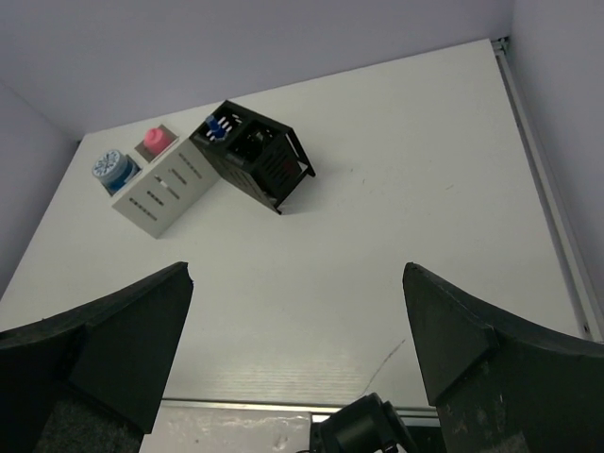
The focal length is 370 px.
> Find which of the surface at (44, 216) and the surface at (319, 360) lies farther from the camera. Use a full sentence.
Depth comparison of the surface at (44, 216) and the surface at (319, 360): the farther is the surface at (44, 216).
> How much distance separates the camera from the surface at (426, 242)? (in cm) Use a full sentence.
The surface at (426, 242) appears at a camera distance of 57.3 centimetres.
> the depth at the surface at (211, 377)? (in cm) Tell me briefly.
The surface at (211, 377) is at a depth of 57.2 centimetres.
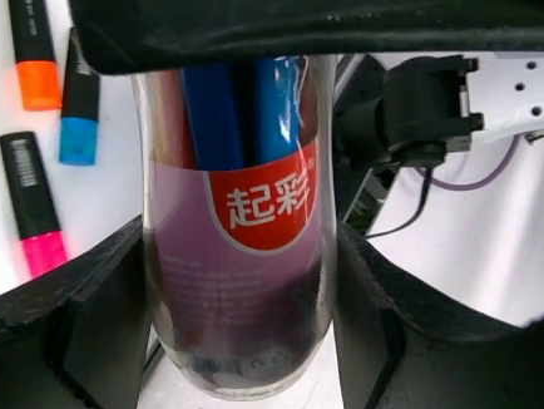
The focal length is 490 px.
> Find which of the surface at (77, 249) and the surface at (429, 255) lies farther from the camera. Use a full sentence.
Depth comparison of the surface at (77, 249) and the surface at (429, 255): the farther is the surface at (429, 255).
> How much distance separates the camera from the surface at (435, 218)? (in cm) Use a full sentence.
The surface at (435, 218) appears at a camera distance of 58.5 centimetres.
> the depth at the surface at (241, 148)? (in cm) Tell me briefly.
The surface at (241, 148) is at a depth of 9.3 centimetres.
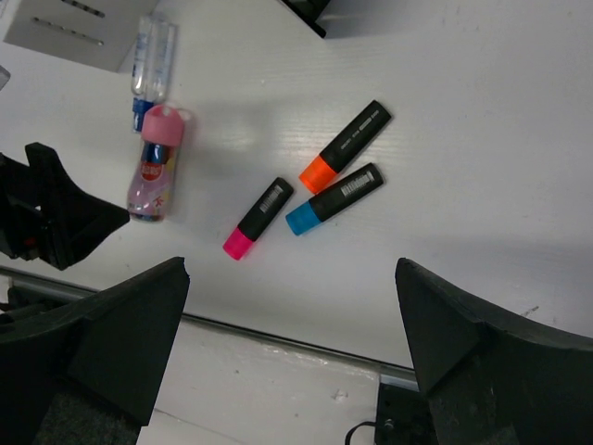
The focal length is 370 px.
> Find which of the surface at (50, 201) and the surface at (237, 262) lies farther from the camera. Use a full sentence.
Depth comparison of the surface at (50, 201) and the surface at (237, 262): the farther is the surface at (237, 262).
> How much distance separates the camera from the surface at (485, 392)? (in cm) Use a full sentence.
The surface at (485, 392) appears at a camera distance of 7.6 centimetres.
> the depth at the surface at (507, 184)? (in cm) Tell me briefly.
The surface at (507, 184) is at a depth of 30.7 centimetres.
